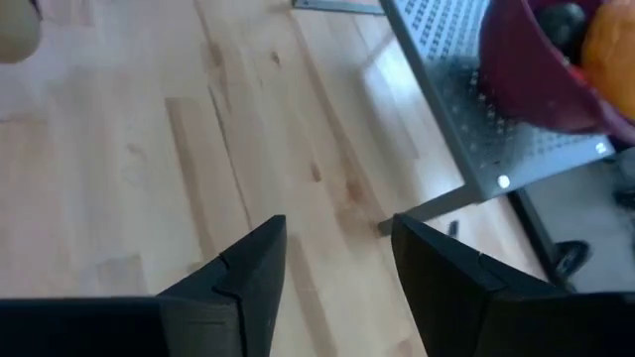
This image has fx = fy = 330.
To reach the fruit located at (609,41), how far do I go left or right, up or down, forward or back, in inches? Answer in JSON. Count left and up and forward as positive.
Answer: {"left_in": -8, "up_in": 3, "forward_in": 6}
